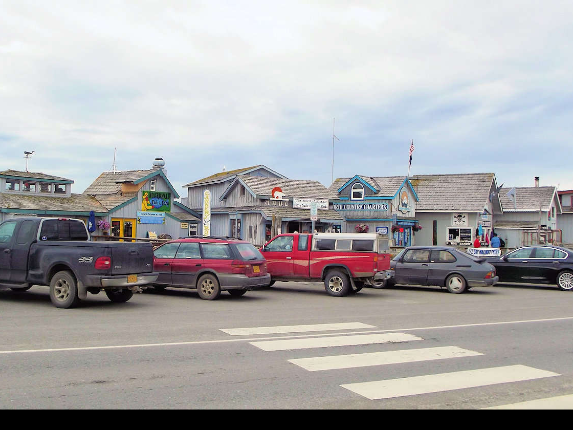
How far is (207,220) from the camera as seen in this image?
93.7ft

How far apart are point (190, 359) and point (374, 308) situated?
690 centimetres

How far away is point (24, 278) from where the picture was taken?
1238 cm

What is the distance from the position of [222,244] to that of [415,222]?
92.5ft

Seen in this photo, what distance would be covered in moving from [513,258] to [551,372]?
44.5 ft

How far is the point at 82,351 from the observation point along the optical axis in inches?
302

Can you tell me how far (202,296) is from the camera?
14.3 metres

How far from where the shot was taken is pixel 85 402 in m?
5.40

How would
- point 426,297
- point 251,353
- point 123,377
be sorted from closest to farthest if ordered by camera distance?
point 123,377
point 251,353
point 426,297

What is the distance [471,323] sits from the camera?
11014 millimetres

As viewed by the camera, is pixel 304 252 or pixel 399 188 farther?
pixel 399 188

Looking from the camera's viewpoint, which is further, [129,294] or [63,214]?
[63,214]

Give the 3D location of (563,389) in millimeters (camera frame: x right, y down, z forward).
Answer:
(3199, 2012, 6283)

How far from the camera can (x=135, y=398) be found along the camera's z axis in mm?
5560

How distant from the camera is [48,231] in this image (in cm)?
1290

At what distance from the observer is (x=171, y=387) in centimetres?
599

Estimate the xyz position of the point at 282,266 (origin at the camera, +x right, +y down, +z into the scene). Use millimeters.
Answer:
(-115, 1554, 16550)

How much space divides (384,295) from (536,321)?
5554 mm

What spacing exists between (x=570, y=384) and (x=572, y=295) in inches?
481

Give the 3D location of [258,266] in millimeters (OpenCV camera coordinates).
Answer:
(-756, 1370, 14605)

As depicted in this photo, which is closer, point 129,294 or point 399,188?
point 129,294

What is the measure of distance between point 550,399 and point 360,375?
210 cm

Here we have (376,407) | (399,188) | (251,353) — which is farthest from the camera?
(399,188)
